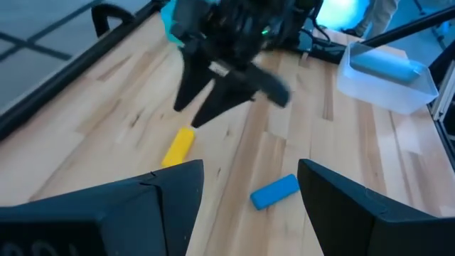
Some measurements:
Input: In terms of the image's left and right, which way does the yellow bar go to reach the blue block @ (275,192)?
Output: right
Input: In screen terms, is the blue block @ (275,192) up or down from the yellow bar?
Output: down
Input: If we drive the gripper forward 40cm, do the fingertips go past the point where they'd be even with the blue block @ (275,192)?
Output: Yes.
